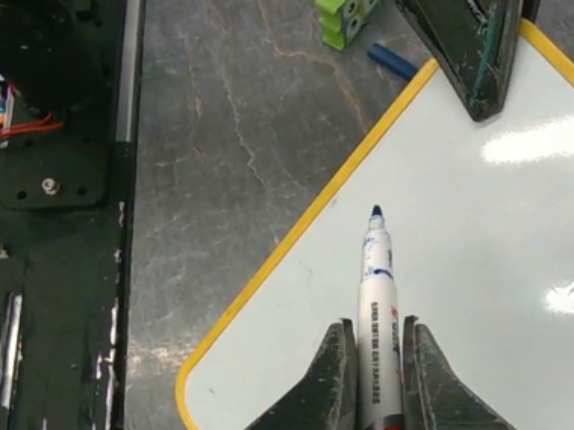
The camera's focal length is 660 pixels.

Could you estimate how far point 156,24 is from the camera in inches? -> About 21.0 inches.
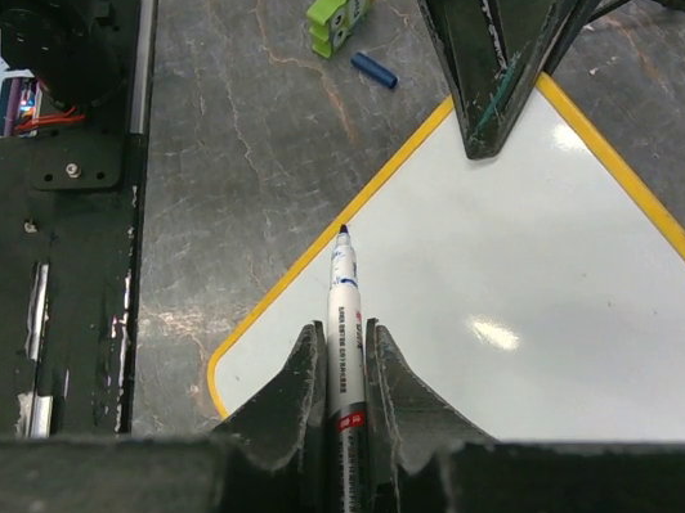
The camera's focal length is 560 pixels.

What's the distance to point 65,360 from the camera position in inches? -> About 15.6 inches.
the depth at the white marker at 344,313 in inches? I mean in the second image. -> About 5.8 inches.
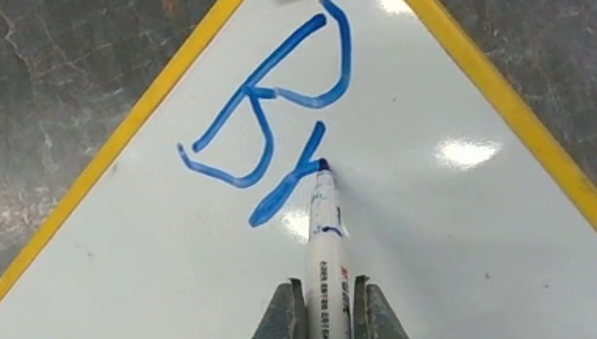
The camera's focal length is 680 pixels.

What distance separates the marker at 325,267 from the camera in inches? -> About 5.7 inches.
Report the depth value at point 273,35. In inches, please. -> About 7.7 inches.
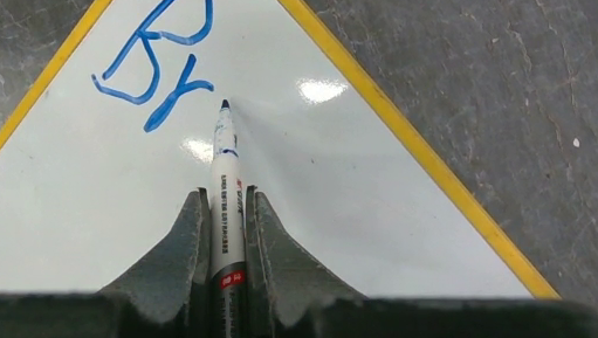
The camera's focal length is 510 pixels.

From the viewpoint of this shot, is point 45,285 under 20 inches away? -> Yes.
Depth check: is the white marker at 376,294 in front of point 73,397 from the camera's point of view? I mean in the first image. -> Yes.
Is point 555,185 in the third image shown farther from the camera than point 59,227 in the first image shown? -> No.
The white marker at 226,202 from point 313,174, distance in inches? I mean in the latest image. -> About 3.0 inches.
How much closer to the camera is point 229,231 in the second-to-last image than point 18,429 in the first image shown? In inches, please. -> 7.8 inches.
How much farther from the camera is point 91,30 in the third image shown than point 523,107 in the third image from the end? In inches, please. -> 6.4 inches.
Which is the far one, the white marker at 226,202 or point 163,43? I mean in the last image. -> Point 163,43.
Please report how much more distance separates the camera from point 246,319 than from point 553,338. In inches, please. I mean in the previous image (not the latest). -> About 1.8 inches.
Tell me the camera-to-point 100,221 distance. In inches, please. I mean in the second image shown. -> About 17.0 inches.
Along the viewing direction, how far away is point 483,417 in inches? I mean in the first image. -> About 3.3 inches.
